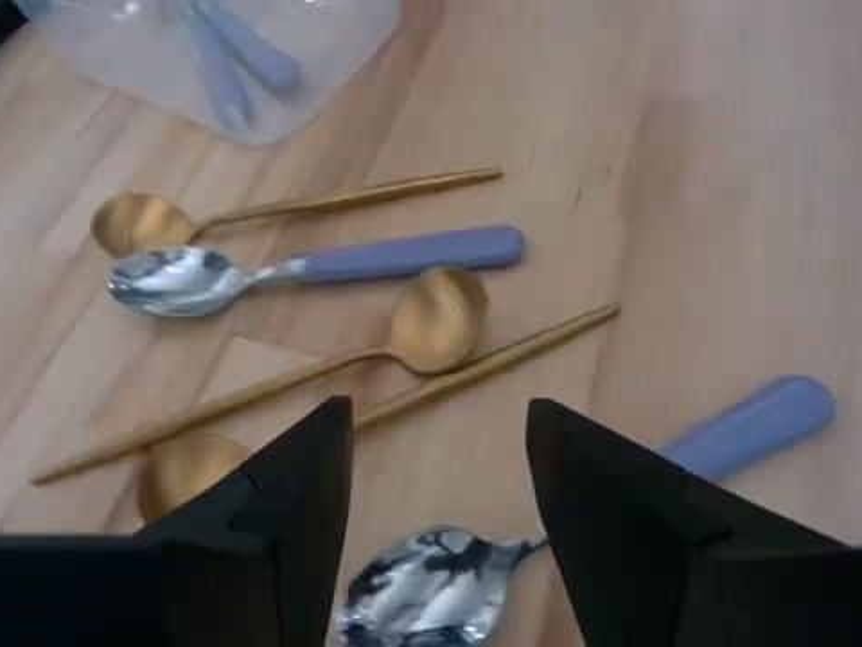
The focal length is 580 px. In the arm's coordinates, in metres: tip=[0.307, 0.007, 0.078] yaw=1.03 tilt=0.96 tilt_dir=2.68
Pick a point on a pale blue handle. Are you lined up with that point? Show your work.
Pale blue handle: pixel (783, 412)
Where the gripper would land, going straight down: (461, 538)
Error right in the picture ≈ 0.106 m
Error up in the picture ≈ 0.036 m
Picture right, in the arm's axes = (cos(yaw), sin(yaw)) = (cos(1.03), sin(1.03)) = (0.515, 0.857)
Picture up, in the arm's axes = (-sin(yaw), cos(yaw)) = (-0.857, 0.515)
Move = error right × picture right + error up × picture up = 0.106 × (0.515, 0.857) + 0.036 × (-0.857, 0.515) = (0.024, 0.109) m
New position = tip + move = (0.307, 0.007) + (0.024, 0.109) = (0.331, 0.116) m
Length of the move = √(0.024² + 0.109²) = 0.112 m
Lined up (within 0.02 m)? 0.112 ≥ 0.02, so no
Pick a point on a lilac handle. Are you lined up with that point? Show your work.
Lilac handle: pixel (482, 248)
Where the gripper would land, going straight down: (461, 538)
Error right in the picture ≈ 0.015 m
Error up in the picture ≈ 0.111 m
Picture right, in the arm's axes = (cos(yaw), sin(yaw)) = (cos(1.03), sin(1.03)) = (0.515, 0.857)
Picture up, in the arm's axes = (-sin(yaw), cos(yaw)) = (-0.857, 0.515)
Move = error right × picture right + error up × picture up = 0.015 × (0.515, 0.857) + 0.111 × (-0.857, 0.515) = (-0.087, 0.070) m
New position = tip + move = (0.307, 0.007) + (-0.087, 0.070) = (0.220, 0.077) m
Length of the move = √((-0.087)² + 0.070²) = 0.112 m
Lined up (within 0.02 m)? 0.112 ≥ 0.02, so no
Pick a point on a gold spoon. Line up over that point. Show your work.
Gold spoon: pixel (142, 223)
Where the gripper would land, going straight down: (461, 538)
Error right in the picture ≈ -0.127 m
Error up in the picture ≈ 0.131 m
Picture right, in the arm's axes = (cos(yaw), sin(yaw)) = (cos(1.03), sin(1.03)) = (0.515, 0.857)
Picture up, in the arm's axes = (-sin(yaw), cos(yaw)) = (-0.857, 0.515)
Move = error right × picture right + error up × picture up = -0.127 × (0.515, 0.857) + 0.131 × (-0.857, 0.515) = (-0.178, -0.041) m
New position = tip + move = (0.307, 0.007) + (-0.178, -0.041) = (0.129, -0.034) m
Length of the move = √((-0.178)² + (-0.041)²) = 0.183 m
Lined up to begin with (within 0.02 m)? 0.183 ≥ 0.02, so no
